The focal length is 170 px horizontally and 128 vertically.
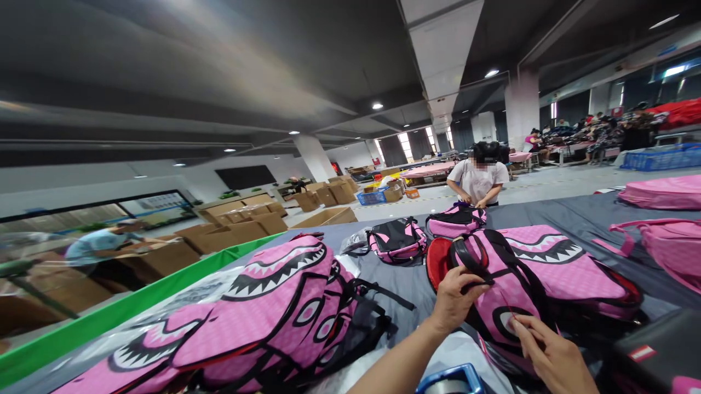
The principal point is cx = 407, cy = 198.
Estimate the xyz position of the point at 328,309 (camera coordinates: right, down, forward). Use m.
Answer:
(-0.281, 0.523, 0.609)

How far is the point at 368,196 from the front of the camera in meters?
4.975

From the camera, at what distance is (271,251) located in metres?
0.752

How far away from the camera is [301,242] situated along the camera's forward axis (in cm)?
73.7

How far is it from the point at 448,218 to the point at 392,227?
423mm

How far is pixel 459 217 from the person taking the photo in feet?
4.049

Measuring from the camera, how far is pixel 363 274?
3.244 ft

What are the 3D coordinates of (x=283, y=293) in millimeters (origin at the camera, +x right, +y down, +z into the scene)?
(-376, 384, 521)

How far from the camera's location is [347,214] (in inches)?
105.18

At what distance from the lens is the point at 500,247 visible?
415 mm

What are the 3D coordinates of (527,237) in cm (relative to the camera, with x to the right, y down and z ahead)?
(58.5, 25.8, 84.4)

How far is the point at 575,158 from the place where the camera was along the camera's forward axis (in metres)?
5.433

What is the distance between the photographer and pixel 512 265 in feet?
1.173

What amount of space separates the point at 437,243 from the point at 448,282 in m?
0.205
